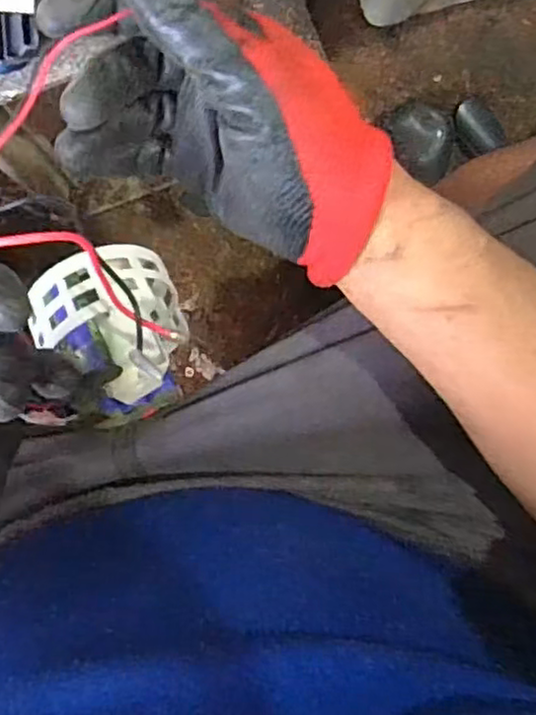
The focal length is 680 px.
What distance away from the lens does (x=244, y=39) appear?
24.1 centimetres

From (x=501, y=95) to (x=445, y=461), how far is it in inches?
21.94

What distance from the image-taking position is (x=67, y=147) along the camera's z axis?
27.5 cm

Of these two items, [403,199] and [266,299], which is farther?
[266,299]

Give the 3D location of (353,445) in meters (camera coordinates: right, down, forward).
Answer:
(0.046, 0.045, 0.378)

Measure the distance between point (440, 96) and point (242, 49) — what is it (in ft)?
1.980

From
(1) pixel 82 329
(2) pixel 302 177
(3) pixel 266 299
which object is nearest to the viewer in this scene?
(2) pixel 302 177

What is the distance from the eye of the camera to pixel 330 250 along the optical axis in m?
0.286

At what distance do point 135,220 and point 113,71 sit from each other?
55.3 cm

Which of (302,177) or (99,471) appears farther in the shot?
(99,471)

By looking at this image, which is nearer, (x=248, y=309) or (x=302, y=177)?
(x=302, y=177)

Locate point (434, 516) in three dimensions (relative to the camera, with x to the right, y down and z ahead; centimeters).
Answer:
(8.9, 8.2, 38.0)

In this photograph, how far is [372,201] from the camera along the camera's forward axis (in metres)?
0.269

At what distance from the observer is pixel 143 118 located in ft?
0.964

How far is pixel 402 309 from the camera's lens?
0.975 ft

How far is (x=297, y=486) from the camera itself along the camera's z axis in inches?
15.21

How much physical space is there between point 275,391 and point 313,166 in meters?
0.163

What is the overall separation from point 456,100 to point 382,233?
1.895ft

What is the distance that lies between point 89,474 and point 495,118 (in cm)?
61.7

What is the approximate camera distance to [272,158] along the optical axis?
9.93 inches

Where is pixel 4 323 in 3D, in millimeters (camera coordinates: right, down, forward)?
(-102, -14, 269)

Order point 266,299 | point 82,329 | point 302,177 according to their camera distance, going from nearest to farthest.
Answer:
1. point 302,177
2. point 82,329
3. point 266,299

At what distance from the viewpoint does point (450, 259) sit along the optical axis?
28.2 centimetres
